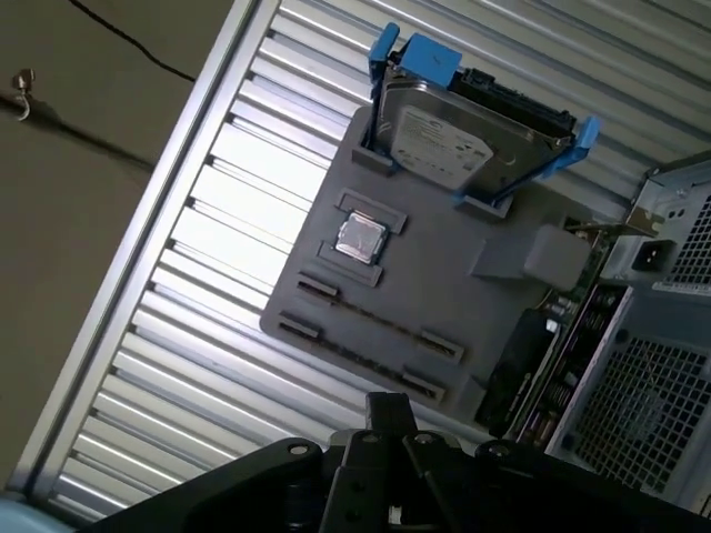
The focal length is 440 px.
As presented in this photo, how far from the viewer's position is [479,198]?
13.44 inches

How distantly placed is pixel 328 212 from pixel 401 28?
169 mm

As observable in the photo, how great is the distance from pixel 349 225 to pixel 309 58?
0.148 metres

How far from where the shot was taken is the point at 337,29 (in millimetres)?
367

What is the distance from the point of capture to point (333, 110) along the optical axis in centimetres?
36.8

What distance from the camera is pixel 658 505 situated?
0.280 ft

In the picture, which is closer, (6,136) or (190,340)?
(190,340)

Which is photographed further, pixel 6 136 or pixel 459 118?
pixel 6 136

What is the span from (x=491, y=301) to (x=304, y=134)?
0.208 meters

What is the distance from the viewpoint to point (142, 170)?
1139 millimetres

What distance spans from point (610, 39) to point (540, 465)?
395mm

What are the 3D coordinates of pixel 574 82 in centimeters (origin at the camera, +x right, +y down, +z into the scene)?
(18.4, -16.0, 36.7)

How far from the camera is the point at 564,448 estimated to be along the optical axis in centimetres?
30.0

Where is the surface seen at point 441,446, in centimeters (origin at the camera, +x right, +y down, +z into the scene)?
(2.2, 4.6, 11.4)

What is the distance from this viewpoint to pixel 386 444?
113mm

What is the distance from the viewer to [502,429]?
29.6cm

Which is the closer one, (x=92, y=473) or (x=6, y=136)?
(x=92, y=473)
